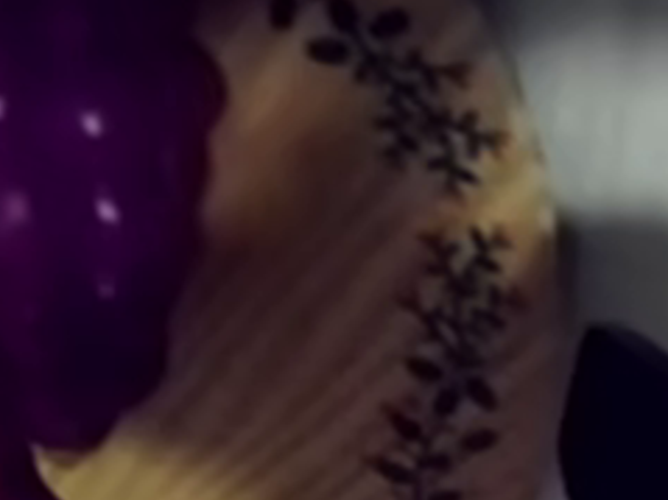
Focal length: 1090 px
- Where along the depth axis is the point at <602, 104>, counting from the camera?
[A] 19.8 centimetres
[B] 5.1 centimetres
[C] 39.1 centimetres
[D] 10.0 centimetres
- A
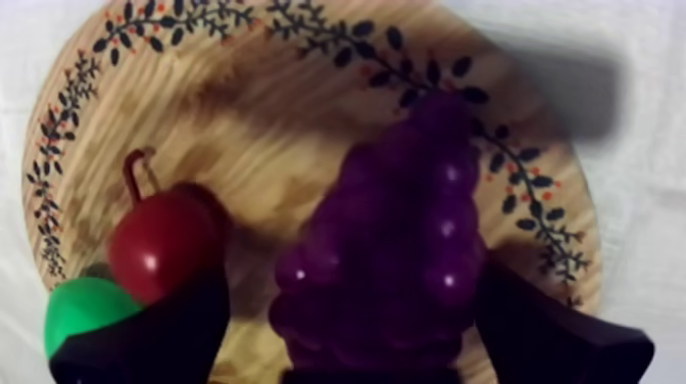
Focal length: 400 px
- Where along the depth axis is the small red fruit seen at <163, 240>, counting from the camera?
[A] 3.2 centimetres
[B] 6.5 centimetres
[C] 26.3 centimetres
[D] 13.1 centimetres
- D
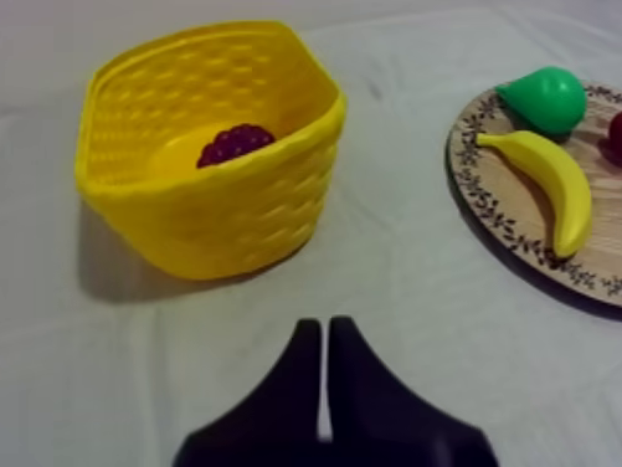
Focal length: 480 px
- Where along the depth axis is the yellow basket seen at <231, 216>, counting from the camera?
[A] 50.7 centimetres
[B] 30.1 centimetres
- B
